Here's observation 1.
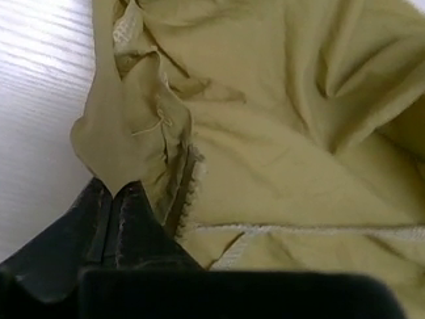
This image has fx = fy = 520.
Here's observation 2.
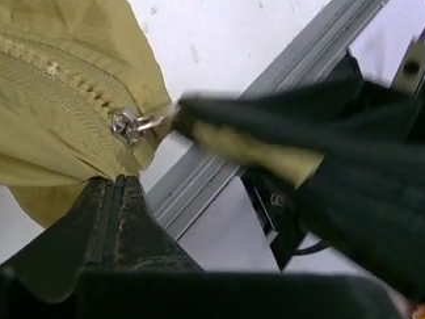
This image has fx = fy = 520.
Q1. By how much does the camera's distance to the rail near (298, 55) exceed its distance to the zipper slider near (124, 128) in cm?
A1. Around 35.0 cm deeper.

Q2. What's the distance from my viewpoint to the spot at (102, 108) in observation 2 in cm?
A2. Its depth is about 15.4 cm.

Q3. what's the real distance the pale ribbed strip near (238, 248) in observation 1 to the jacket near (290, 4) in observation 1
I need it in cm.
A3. Roughly 11.2 cm in a straight line.

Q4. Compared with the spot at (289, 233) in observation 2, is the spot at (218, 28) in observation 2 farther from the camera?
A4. Nope

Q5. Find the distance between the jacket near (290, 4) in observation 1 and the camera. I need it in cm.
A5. Roughly 23.5 cm from the viewpoint.

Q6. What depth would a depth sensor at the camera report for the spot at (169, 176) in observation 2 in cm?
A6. 39.5 cm from the camera.

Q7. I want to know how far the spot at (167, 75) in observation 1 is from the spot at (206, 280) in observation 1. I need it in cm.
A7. approx 19.8 cm

